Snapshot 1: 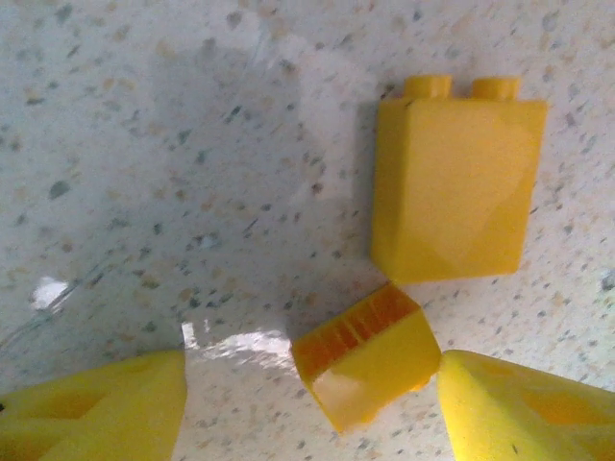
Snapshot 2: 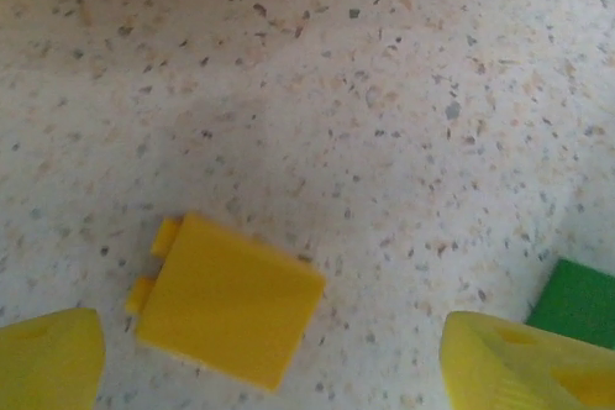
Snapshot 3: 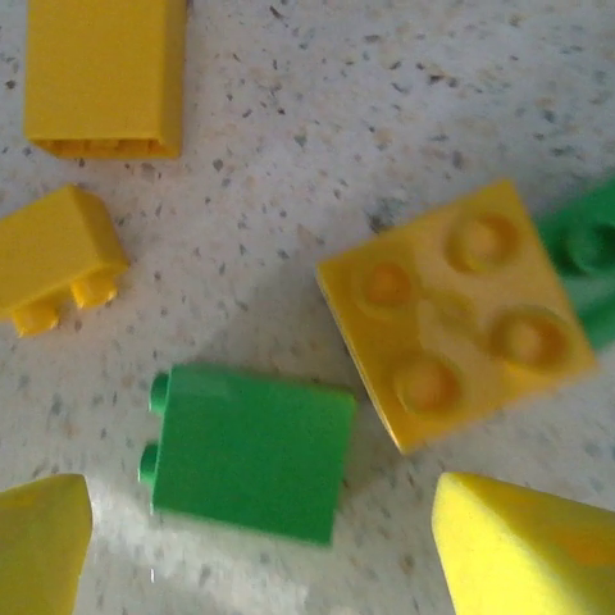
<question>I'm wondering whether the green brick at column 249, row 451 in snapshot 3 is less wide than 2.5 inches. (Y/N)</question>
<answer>Y</answer>
